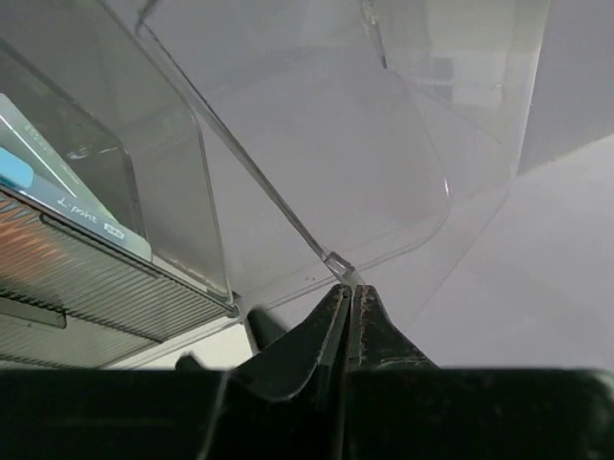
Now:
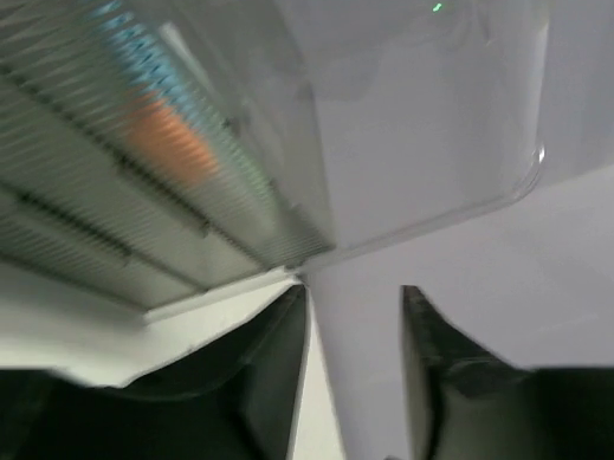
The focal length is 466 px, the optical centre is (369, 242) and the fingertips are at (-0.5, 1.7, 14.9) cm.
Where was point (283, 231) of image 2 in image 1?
[165, 302]
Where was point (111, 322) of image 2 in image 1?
out of view
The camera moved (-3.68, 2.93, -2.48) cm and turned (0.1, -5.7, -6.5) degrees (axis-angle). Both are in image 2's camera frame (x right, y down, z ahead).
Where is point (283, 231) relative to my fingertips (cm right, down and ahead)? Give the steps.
Same point in image 1: (165, 302)
Lens distortion: small
With the camera's turn undone = (165, 302) rotated by (-0.1, 5.7, 6.5) degrees = (213, 281)
Shift in x = 213 − 283 = -70 px
Pixels from centre = 213 − 369 = -156 px
Depth = (focal length × move right − pixels from centre × move ahead) ÷ shift = (466 × (-3.68) − (-156) × (-2.48)) ÷ (-70) = (-1714.88 − 386.88) ÷ (-70) = -2101.76 ÷ (-70) = 30.0 cm
Right of the camera = (x − centre x) × depth ÷ focal length = (283 − 369) × 30.0 ÷ 466 = -5.5 cm
Down from the camera = (y − centre y) × depth ÷ focal length = (231 − 242) × 30.0 ÷ 466 = -0.7 cm
From the fingertips = (right, down, depth) − fingertips = (-5.5, -0.7, 30.0) − (-0.5, 1.7, 14.9) = (-5.0, -2.4, 15.1) cm
Between the fingers? no
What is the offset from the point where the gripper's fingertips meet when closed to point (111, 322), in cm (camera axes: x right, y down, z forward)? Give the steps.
Same point in image 1: out of view, so can't triangulate
Estimated depth ≈ 31.9 cm
Right of the camera = (x − centre x) × depth ÷ focal length = (111 − 369) × 31.9 ÷ 466 = -17.7 cm
Down from the camera = (y − centre y) × depth ÷ focal length = (322 − 242) × 31.9 ÷ 466 = 5.5 cm
From the fingertips = (right, down, depth) − fingertips = (-17.7, 5.5, 31.9) − (-0.5, 1.7, 14.9) = (-17.2, 3.8, 17.0) cm
Between the fingers? no
